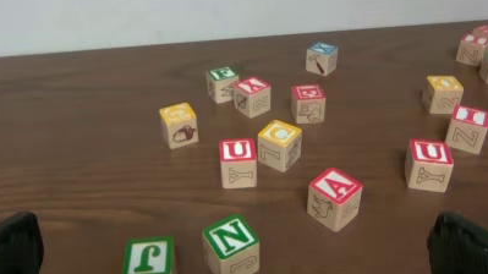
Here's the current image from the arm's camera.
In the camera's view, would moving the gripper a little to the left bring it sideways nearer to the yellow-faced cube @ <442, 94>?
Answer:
no
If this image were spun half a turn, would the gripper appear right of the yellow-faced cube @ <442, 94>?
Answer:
yes
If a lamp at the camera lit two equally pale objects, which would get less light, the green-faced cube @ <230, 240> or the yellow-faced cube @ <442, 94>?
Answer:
the yellow-faced cube
